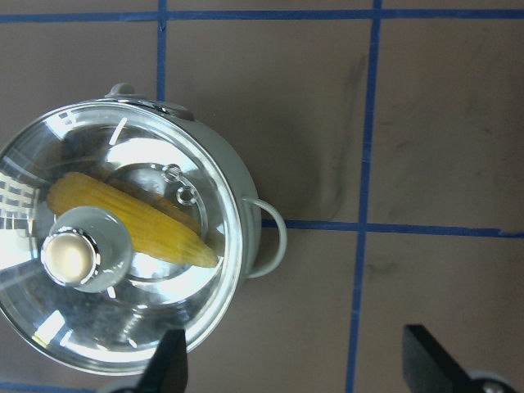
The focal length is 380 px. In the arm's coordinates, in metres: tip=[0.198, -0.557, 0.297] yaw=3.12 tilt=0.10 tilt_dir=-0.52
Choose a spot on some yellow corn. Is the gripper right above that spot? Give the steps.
Yellow corn: pixel (159, 237)
Spot straight below the gripper: (297, 234)
Error right in the image ~ -0.130 m
Error up in the image ~ 0.013 m
Image right, in the arm's axes = (cos(yaw), sin(yaw)) = (cos(3.12), sin(3.12)) = (-1.000, 0.022)
Image up, in the arm's axes = (-sin(yaw), cos(yaw)) = (-0.022, -1.000)
Move = error right * image right + error up * image up = -0.130 * (-1.000, 0.022) + 0.013 * (-0.022, -1.000) = (0.130, -0.016) m
Target = tip + move = (0.198, -0.557) + (0.130, -0.016) = (0.328, -0.573) m
Length of the move = sqrt(0.130**2 + (-0.016)**2) = 0.131 m
Lined up (within 0.02 m)? 0.131 >= 0.02, so no
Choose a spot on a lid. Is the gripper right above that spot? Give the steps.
Lid: pixel (95, 310)
Spot straight below the gripper: (297, 234)
Error right in the image ~ -0.196 m
Error up in the image ~ -0.059 m
Image right, in the arm's axes = (cos(yaw), sin(yaw)) = (cos(3.12), sin(3.12)) = (-1.000, 0.022)
Image up, in the arm's axes = (-sin(yaw), cos(yaw)) = (-0.022, -1.000)
Move = error right * image right + error up * image up = -0.196 * (-1.000, 0.022) + (-0.059) * (-0.022, -1.000) = (0.197, 0.055) m
Target = tip + move = (0.198, -0.557) + (0.197, 0.055) = (0.395, -0.502) m
Length of the move = sqrt(0.197**2 + 0.055**2) = 0.205 m
Lined up (within 0.02 m)? 0.205 >= 0.02, so no
